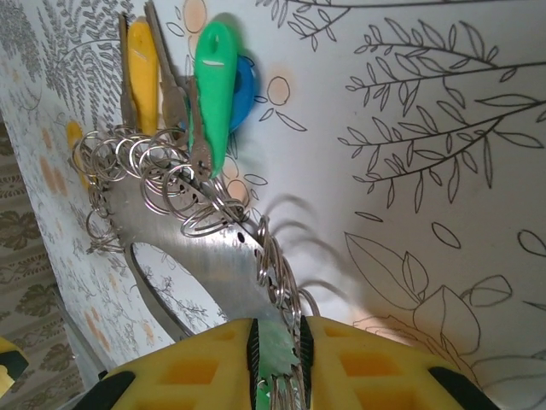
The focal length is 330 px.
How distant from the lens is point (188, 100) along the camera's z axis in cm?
12.3

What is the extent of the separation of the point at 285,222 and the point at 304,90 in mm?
42

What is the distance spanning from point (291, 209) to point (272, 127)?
0.03 m

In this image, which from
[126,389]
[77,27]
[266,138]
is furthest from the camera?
[77,27]

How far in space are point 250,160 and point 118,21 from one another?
91 millimetres

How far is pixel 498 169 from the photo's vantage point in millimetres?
63

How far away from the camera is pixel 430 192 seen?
73mm

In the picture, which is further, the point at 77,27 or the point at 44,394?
the point at 44,394

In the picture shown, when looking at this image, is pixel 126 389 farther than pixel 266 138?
No

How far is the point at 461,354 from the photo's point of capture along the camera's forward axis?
0.08 meters

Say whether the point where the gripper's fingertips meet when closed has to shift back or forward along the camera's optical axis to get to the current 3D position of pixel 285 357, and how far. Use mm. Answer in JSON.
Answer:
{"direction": "forward", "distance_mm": 37}

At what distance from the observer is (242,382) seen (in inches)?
2.41

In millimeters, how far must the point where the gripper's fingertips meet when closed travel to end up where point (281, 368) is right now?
52

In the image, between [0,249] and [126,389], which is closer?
[126,389]

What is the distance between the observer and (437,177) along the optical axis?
71mm

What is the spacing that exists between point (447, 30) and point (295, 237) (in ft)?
0.22

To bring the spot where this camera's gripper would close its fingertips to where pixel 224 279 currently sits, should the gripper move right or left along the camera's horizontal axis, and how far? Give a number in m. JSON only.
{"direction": "left", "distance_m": 0.023}

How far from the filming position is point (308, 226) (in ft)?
0.34

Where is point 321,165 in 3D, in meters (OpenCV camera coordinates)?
(0.013, -0.011, 0.092)

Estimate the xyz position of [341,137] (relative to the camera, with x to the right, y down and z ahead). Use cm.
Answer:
(1.7, -1.7, 8.4)

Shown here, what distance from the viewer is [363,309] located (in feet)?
0.32

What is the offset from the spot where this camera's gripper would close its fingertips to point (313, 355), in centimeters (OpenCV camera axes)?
(0.7, -0.3, -2.2)

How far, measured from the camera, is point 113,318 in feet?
1.04

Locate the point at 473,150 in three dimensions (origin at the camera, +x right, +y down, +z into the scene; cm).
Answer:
(3.9, -1.1, 6.5)

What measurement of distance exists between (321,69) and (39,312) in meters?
0.70

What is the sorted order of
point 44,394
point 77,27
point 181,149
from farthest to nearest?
point 44,394 > point 77,27 > point 181,149
